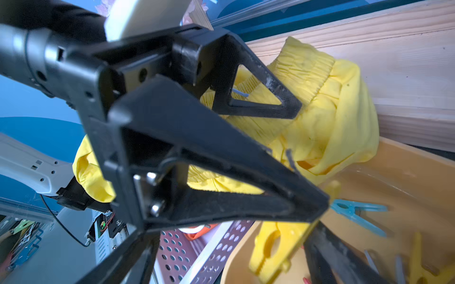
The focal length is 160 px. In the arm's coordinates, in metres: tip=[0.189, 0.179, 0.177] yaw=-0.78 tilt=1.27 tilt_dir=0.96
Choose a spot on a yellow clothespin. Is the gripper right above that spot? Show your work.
Yellow clothespin: pixel (417, 273)
Going straight down, the gripper lands at: (291, 262)
Error right in the picture ≈ 0.113 m
Error up in the picture ≈ -0.013 m
Picture right, in the arm's axes = (cos(yaw), sin(yaw)) = (cos(-0.78), sin(-0.78)) = (0.711, -0.703)
Picture up, in the arm's axes = (-sin(yaw), cos(yaw)) = (0.703, 0.711)
Move = error right * picture right + error up * picture up = 0.113 * (0.711, -0.703) + (-0.013) * (0.703, 0.711) = (0.071, -0.089) m
New position = tip + move = (0.189, 0.179) + (0.071, -0.089) = (0.260, 0.090) m
Length of the move = sqrt(0.071^2 + (-0.089)^2) = 0.114 m
Lined up (within 0.02 m)? 0.114 >= 0.02, so no
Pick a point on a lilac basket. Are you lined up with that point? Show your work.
Lilac basket: pixel (185, 255)
Going straight down, the gripper lands at: (291, 262)
Error right in the picture ≈ -0.163 m
Error up in the picture ≈ 0.014 m
Picture right, in the arm's axes = (cos(yaw), sin(yaw)) = (cos(-0.78), sin(-0.78)) = (0.711, -0.703)
Picture up, in the arm's axes = (-sin(yaw), cos(yaw)) = (0.703, 0.711)
Move = error right * picture right + error up * picture up = -0.163 * (0.711, -0.703) + 0.014 * (0.703, 0.711) = (-0.106, 0.125) m
New position = tip + move = (0.189, 0.179) + (-0.106, 0.125) = (0.083, 0.304) m
Length of the move = sqrt((-0.106)^2 + 0.125^2) = 0.164 m
Lined up (within 0.02 m)? 0.164 >= 0.02, so no
